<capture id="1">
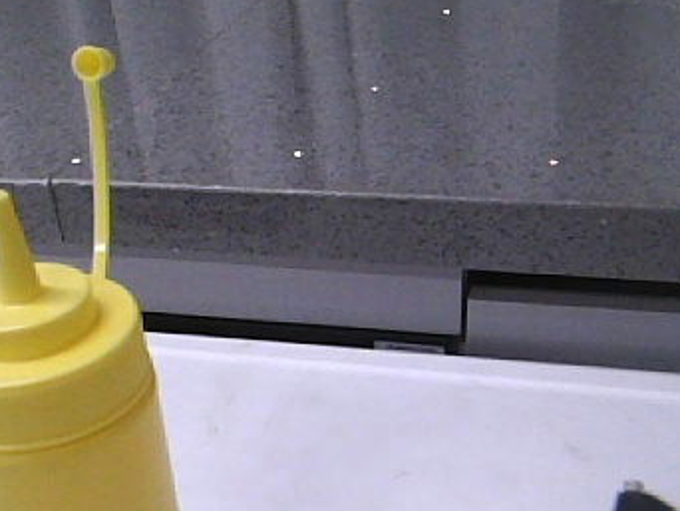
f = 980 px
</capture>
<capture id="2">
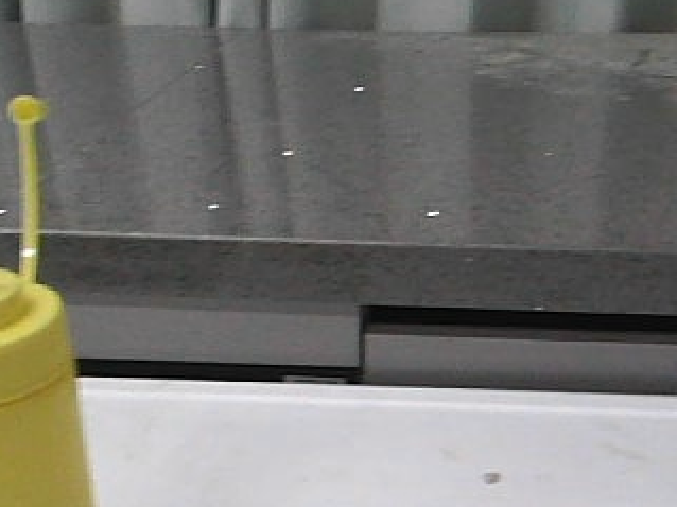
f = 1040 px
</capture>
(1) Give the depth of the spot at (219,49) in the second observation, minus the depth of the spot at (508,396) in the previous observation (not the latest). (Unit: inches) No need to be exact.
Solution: 23in.
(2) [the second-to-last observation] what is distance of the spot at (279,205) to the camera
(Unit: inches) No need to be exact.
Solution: 20in.
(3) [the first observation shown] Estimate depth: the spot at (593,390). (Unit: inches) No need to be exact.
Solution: 20in.
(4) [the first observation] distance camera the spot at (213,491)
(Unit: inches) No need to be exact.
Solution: 17in.
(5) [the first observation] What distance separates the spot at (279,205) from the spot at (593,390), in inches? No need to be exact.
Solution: 7in.
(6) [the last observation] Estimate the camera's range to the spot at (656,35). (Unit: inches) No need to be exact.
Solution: 43in.
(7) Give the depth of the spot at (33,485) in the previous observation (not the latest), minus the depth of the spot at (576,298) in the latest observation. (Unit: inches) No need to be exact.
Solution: -13in.
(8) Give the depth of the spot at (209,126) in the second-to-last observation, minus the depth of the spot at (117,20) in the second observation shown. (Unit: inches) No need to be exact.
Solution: -26in.
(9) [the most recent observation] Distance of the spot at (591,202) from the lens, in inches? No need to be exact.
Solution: 25in.
